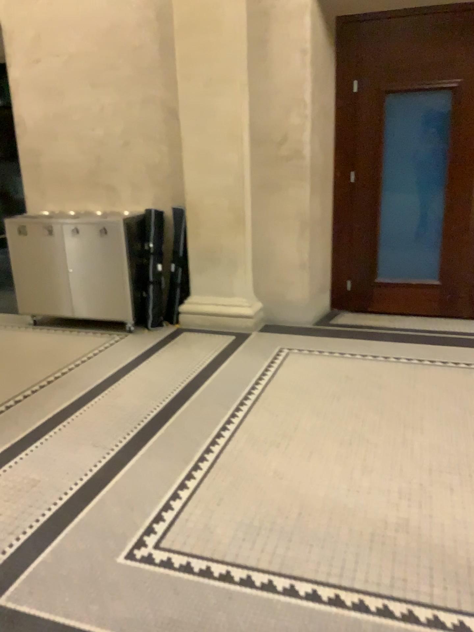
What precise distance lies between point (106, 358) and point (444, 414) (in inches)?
96.9

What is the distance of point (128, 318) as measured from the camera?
15.7 ft

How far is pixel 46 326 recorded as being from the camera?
16.2ft

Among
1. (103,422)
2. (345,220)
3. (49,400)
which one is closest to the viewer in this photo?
(103,422)

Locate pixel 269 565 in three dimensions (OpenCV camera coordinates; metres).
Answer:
(0.12, 0.95, 1.96)

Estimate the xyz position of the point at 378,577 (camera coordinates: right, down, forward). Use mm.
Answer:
(505, 958, 1886)

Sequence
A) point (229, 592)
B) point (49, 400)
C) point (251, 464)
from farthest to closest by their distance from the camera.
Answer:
point (49, 400) > point (251, 464) > point (229, 592)

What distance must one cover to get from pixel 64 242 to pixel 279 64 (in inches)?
91.5

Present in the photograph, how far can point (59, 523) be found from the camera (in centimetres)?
222

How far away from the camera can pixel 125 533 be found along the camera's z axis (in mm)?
2152

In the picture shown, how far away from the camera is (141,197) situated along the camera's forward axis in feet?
16.4

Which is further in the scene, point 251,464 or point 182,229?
point 182,229

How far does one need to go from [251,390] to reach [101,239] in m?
2.05

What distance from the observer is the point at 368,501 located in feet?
7.58

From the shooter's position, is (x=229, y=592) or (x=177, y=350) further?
(x=177, y=350)

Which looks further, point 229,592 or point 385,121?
point 385,121

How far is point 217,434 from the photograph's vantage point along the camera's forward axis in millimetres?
2916

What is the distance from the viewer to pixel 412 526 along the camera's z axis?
215 cm

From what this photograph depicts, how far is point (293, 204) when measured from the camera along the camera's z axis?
4512 mm

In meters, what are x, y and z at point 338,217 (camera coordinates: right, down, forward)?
(0.95, -0.85, 4.91)

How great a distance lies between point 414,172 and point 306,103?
44.8 inches

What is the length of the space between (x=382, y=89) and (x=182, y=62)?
170 cm

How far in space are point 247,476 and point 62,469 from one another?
36.1 inches
